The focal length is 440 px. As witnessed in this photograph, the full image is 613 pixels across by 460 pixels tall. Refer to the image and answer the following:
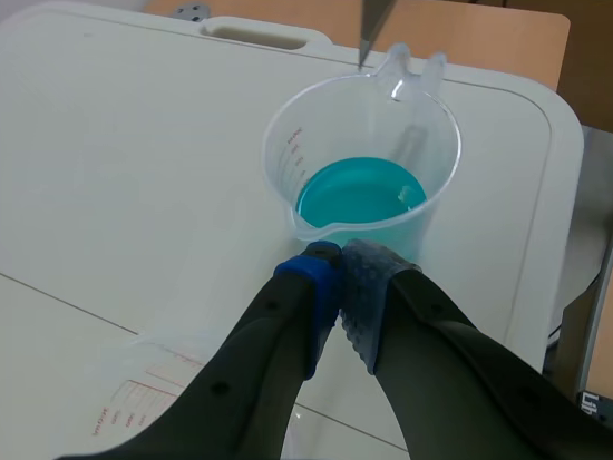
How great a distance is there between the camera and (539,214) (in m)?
0.275

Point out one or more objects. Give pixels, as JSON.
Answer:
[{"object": "blue beaker", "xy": [365, 182]}]

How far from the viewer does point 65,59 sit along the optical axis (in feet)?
1.276

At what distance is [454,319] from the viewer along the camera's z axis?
3.48 inches

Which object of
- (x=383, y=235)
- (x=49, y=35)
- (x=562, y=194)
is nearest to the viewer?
(x=383, y=235)

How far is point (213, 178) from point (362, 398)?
0.175m

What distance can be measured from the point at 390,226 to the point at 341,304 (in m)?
0.076

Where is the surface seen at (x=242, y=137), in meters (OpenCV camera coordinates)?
(-0.047, -0.068, 0.324)

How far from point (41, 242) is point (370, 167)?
227 mm

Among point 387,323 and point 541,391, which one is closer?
point 541,391

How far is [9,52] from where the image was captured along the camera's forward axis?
15.81 inches

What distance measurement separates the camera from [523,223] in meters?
0.273

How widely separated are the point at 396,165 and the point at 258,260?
0.343 feet

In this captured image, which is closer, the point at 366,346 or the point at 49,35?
the point at 366,346

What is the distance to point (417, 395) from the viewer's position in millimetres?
91

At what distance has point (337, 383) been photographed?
235mm

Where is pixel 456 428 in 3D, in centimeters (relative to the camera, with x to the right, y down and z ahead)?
(2.6, 3.5, 7.5)

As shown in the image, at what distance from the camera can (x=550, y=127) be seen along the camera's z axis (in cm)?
30.7
